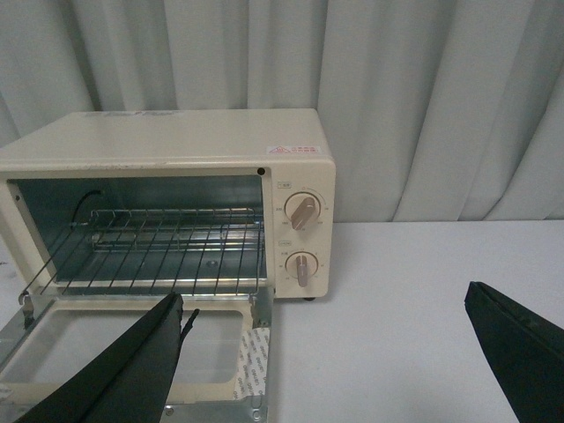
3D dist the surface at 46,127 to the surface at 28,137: 4 cm.
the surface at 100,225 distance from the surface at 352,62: 42 cm.
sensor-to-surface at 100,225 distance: 51 cm.
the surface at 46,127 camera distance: 45 cm.
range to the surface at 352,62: 47 cm.
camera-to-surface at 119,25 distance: 44 cm.
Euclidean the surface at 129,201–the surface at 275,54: 31 cm.
